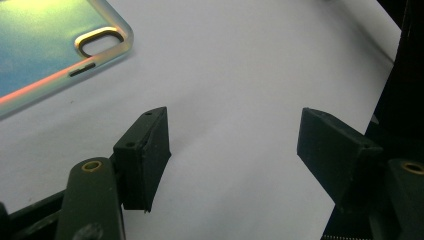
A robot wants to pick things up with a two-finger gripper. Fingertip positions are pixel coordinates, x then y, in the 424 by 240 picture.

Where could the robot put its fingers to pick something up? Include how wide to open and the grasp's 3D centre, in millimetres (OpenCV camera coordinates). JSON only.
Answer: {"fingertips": [[91, 42], [131, 71]], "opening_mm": 31, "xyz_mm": [-66, -42, 143]}

